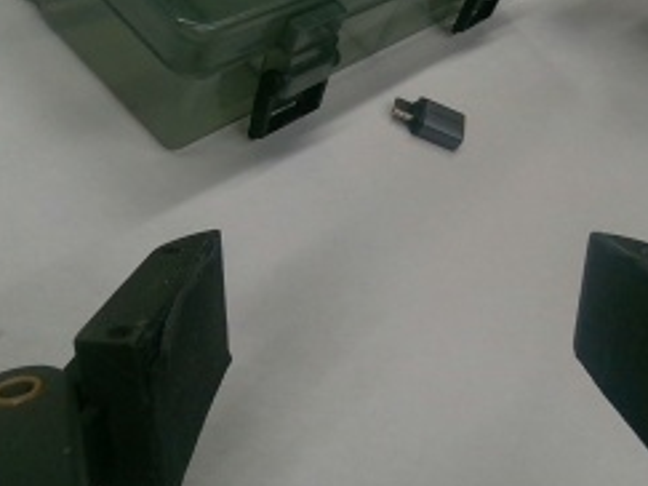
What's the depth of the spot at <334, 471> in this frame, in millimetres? 138 millimetres
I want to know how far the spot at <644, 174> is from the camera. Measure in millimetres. 249 millimetres
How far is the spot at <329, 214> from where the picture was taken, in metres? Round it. 0.18 metres
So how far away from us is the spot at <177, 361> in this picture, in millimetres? 77 millimetres
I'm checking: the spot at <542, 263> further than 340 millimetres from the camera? no
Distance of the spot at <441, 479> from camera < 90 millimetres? no
